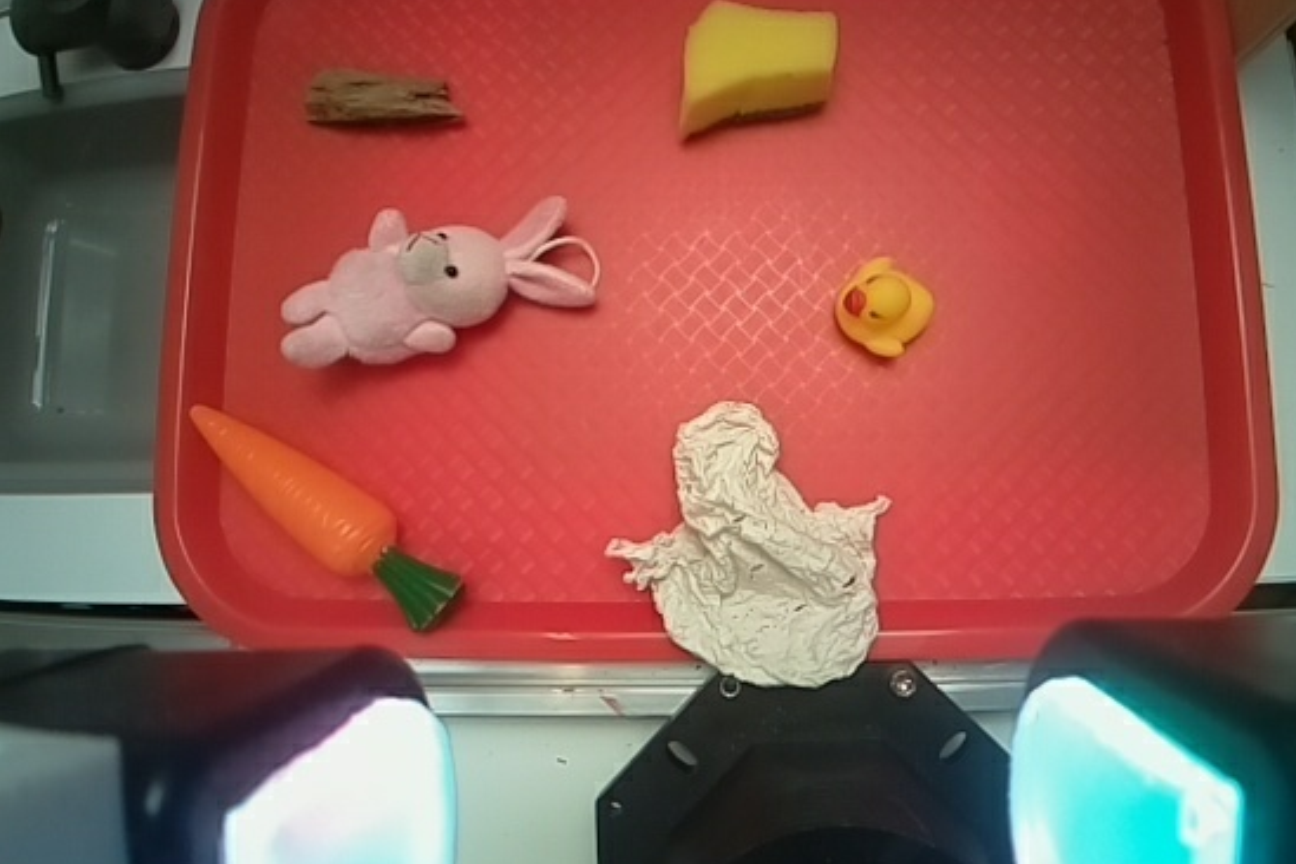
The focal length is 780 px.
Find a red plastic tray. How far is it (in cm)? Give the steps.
Position in the image: (1195, 263)
Edge pixels: (171, 271), (1257, 264)
Apparent size = √((1257 - 171)² + (271 - 264)²) = 1086 px
Real size ≈ 43.3 cm
Distance from the camera = focal length × real size / apparent size = 780 × 43.3 / 1086 = 31.1 cm
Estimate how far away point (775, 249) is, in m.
0.309
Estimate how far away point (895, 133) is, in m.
0.313
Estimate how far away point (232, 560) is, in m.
0.306
